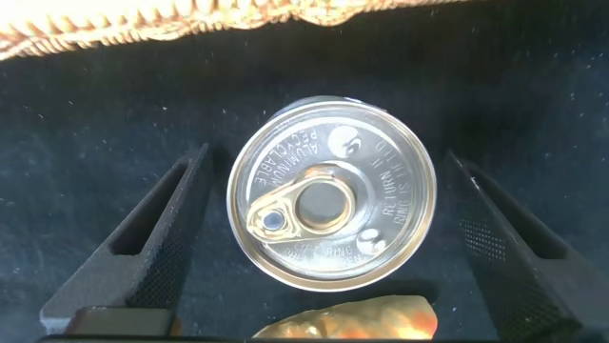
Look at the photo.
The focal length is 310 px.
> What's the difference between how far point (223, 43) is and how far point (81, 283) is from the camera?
1.6 in
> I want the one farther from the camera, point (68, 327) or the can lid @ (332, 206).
the can lid @ (332, 206)
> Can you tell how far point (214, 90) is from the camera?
4.6 in
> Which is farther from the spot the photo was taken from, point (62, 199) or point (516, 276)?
point (62, 199)
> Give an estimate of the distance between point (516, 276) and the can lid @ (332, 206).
2.1 in
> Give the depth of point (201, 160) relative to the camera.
4.4 in
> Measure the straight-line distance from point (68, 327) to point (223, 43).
3.7 in
